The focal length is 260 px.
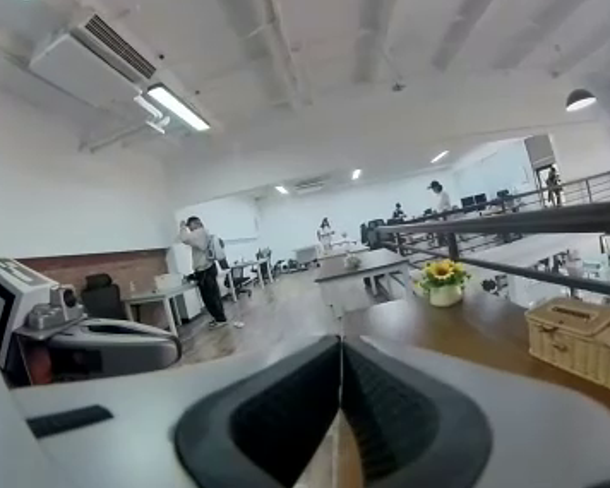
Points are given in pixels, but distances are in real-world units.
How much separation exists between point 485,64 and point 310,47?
338.5 centimetres

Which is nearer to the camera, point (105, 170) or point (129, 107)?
point (129, 107)

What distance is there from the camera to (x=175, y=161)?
4560 millimetres

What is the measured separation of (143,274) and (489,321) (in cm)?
444.4

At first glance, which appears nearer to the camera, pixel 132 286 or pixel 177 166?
pixel 132 286

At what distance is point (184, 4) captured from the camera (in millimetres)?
1768

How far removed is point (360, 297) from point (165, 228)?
3.62 m

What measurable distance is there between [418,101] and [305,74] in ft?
6.85

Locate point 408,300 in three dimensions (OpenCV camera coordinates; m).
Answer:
(0.464, 0.267, 1.105)

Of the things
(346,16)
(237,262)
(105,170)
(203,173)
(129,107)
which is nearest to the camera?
(346,16)

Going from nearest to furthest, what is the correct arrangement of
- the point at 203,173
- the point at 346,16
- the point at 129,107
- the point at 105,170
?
the point at 346,16
the point at 129,107
the point at 105,170
the point at 203,173

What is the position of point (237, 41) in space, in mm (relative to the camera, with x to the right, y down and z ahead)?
(-876, -2344, 2471)

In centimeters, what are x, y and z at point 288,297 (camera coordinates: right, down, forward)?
(-33.7, 108.4, 525.6)

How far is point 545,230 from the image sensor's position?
2.057 feet

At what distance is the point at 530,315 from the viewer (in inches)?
17.03

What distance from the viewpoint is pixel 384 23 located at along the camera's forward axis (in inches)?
95.07

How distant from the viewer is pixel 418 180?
17.640ft

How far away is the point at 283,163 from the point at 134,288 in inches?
121.25

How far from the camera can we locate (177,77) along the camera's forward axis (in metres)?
2.81

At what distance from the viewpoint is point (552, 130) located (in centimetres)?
338.2

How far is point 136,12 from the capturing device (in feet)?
5.48

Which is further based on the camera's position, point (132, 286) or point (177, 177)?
point (177, 177)

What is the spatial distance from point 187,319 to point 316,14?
5207 millimetres
